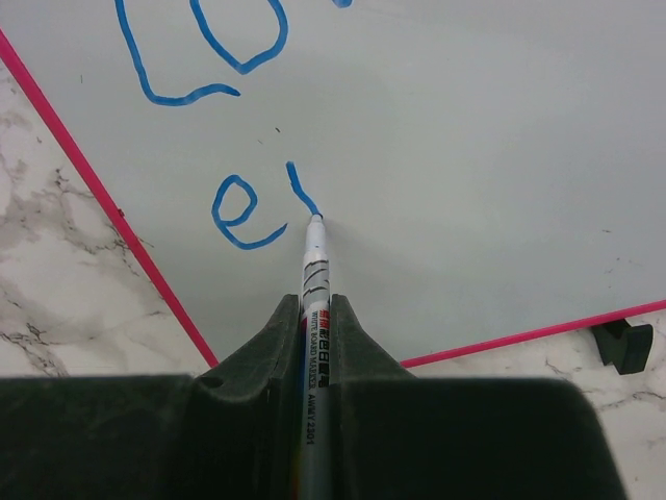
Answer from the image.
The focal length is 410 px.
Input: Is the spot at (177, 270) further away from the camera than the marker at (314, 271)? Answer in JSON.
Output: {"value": true}
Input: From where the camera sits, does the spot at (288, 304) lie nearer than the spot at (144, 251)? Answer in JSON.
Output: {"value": true}
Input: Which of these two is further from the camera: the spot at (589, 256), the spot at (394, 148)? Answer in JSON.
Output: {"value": "spot at (589, 256)"}
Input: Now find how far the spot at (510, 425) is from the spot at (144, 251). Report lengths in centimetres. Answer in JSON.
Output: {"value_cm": 18.9}
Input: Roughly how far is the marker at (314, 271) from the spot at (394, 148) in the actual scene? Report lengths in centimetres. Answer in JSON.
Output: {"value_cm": 6.4}
